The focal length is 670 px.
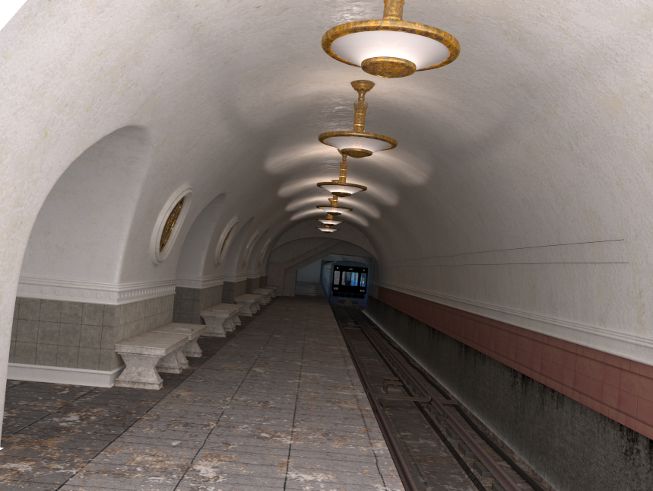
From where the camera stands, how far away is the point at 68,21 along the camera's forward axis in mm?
4195

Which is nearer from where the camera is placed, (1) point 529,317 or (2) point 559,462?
(2) point 559,462

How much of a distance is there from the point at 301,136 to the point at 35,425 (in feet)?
23.2

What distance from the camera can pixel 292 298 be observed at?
33.3 metres

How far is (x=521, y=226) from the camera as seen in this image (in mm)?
9905

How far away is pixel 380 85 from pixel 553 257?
3214 mm

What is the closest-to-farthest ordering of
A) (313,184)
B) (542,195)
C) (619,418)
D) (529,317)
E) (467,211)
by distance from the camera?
(619,418) < (542,195) < (529,317) < (467,211) < (313,184)

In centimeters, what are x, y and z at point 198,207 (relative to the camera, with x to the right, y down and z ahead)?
(-214, -63, 1125)

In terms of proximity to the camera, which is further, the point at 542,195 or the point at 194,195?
the point at 194,195

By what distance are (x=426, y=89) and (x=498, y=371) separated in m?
5.71

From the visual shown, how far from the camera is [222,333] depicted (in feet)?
46.1

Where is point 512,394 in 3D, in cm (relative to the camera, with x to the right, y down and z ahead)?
(302, 242, 1091)

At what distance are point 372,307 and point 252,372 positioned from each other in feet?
90.6

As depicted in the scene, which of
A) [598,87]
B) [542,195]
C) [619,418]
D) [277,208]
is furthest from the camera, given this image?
[277,208]

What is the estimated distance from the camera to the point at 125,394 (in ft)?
25.0

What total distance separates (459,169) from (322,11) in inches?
212

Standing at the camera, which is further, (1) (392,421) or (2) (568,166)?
(1) (392,421)

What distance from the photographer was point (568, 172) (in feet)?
24.5

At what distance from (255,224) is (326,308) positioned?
778 cm

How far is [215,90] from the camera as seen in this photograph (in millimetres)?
7263

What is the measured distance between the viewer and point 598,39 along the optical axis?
5.20 metres

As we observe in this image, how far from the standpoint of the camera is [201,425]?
6536 mm

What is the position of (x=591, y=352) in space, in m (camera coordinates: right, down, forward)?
(3.07, 1.23, 7.80)
